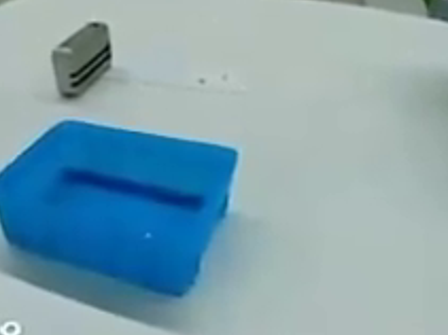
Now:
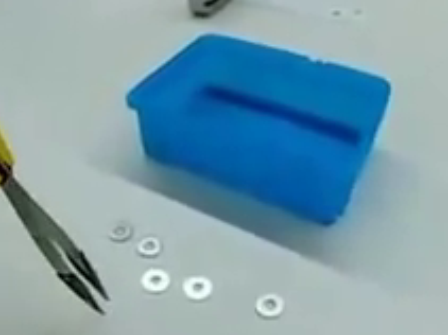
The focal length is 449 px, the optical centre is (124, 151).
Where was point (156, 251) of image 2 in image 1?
[16, 334]
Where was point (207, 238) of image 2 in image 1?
[62, 319]
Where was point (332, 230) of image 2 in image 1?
[184, 298]
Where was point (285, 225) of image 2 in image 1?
[137, 299]
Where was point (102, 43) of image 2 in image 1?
out of view
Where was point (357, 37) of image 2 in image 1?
[221, 102]
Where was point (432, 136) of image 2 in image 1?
[292, 194]
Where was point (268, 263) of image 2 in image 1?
out of view
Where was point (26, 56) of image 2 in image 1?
out of view
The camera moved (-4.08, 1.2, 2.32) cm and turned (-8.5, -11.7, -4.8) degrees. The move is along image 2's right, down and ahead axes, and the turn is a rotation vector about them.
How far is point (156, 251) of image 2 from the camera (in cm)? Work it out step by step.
Match in image 1: (16, 334)
Lens distortion: too large to triangulate
Estimated depth ~ 27.3 cm
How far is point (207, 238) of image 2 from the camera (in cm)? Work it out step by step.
Match in image 1: (62, 319)
Lens distortion: too large to triangulate
Estimated depth ~ 27.6 cm
